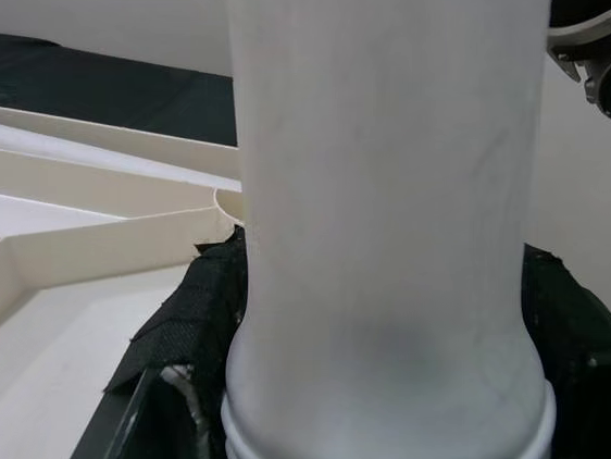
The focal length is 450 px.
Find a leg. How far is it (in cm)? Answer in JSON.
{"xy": [389, 215], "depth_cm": 5.3}
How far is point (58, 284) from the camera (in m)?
0.214
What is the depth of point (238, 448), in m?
0.061
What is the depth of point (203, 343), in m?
0.064
